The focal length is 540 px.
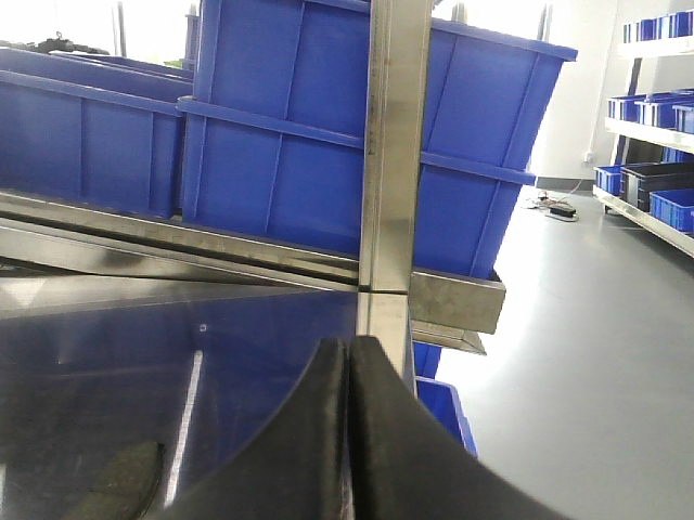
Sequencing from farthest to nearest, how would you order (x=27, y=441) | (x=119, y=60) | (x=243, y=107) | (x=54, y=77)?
(x=119, y=60)
(x=54, y=77)
(x=243, y=107)
(x=27, y=441)

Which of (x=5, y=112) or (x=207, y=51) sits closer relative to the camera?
(x=207, y=51)

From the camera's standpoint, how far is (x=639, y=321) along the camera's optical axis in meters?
2.69

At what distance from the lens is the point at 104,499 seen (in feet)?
1.01

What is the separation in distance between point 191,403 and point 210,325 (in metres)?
0.14

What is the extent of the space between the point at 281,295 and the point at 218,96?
0.28 metres

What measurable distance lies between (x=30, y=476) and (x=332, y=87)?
0.52 m

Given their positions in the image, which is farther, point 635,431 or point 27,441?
point 635,431

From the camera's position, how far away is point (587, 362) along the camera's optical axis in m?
2.31

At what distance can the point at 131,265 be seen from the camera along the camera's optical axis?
671mm

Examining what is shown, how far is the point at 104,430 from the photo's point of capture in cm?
38.6

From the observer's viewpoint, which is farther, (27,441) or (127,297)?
(127,297)

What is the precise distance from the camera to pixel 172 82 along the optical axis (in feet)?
3.13

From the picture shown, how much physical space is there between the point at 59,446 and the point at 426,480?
383 millimetres

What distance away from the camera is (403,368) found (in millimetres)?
475

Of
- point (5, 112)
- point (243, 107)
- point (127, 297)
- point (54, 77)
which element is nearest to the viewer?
point (127, 297)

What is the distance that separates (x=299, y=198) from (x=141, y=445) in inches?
16.76

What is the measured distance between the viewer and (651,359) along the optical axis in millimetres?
2354

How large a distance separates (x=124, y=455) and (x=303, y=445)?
1.078 ft

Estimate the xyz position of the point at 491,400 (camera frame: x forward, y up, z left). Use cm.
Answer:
(202.4, -59.1, -54.9)

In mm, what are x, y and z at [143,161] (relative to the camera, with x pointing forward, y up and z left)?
(771, 118, 291)

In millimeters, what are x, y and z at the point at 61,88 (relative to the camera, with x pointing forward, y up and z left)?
(719, 209, 381)

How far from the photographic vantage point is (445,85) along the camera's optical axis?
67.1 centimetres
